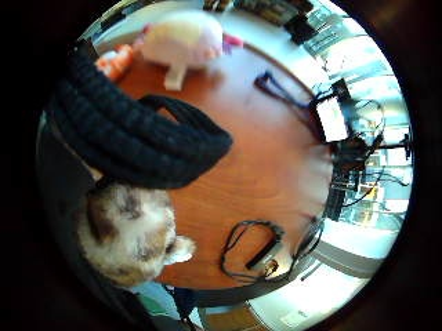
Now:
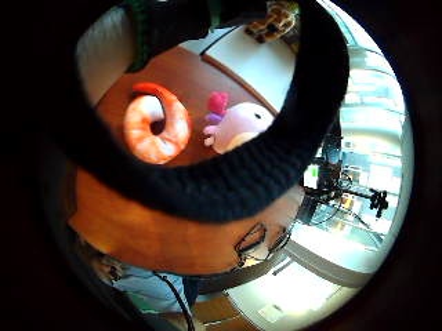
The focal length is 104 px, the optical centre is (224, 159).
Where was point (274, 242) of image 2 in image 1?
[298, 246]
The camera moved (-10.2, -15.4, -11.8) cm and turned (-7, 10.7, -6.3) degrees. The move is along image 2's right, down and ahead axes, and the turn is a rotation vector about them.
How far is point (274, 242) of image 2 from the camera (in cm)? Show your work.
In image 1: (298, 246)
Lens distortion: too large to triangulate
Estimated depth ≈ 42.6 cm
